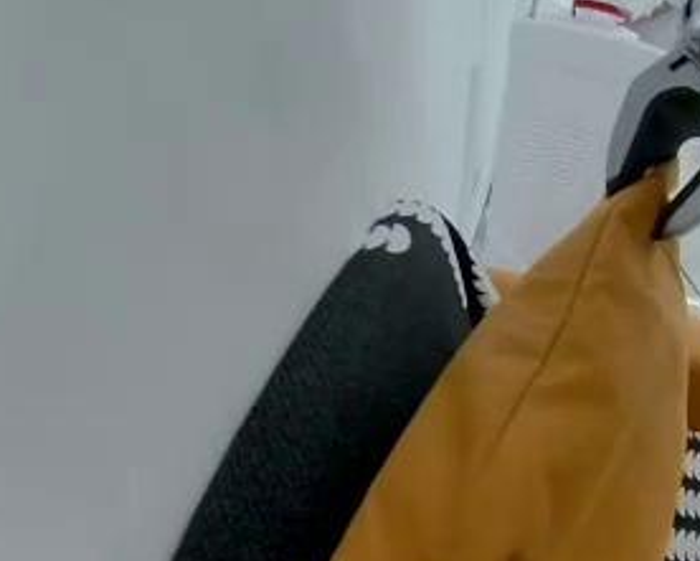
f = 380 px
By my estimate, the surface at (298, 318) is 0.254 m from the camera.
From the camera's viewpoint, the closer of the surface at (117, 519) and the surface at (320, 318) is the surface at (117, 519).
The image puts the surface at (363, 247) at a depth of 0.333 m.
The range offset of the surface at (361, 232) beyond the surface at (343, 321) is 0.101 m.
